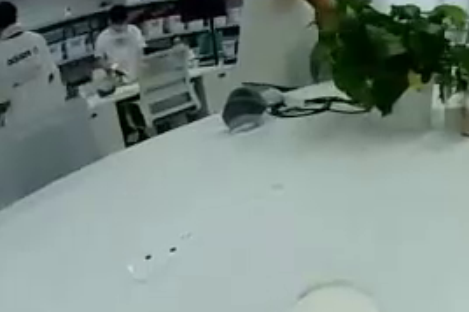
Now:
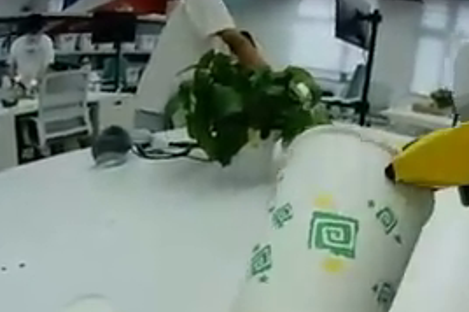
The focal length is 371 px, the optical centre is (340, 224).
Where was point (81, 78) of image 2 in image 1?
[178, 56]
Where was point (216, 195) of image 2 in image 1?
[379, 148]
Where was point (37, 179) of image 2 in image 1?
[160, 154]
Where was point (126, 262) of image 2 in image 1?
[312, 230]
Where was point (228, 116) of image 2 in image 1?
[387, 60]
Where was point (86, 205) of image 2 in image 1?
[234, 172]
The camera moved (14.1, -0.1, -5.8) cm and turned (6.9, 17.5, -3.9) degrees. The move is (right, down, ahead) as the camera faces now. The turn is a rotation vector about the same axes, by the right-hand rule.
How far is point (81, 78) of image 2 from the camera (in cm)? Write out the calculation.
Match in image 1: (178, 56)
Lens distortion: too large to triangulate
Depth by eye: about 229.2 cm
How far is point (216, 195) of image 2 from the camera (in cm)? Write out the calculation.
Match in image 1: (379, 148)
Lens distortion: too large to triangulate
Depth by eye: about 76.9 cm
